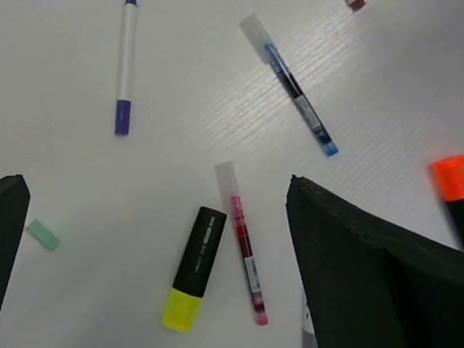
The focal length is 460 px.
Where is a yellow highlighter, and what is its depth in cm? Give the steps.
Position in the image: (195, 265)
Opposite edges: (175, 329), (213, 209)
Size in pixels = √((213 - 175)² + (329 - 209)²) = 126 px
Real size ≈ 10.4 cm
Distance from the camera = focal length · real size / size in pixels = 460 · 10.4 / 126 = 38.0 cm
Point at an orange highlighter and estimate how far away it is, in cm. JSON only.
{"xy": [454, 178], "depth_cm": 37.2}
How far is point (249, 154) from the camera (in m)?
0.399
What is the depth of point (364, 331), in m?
0.090
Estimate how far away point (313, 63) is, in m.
0.400
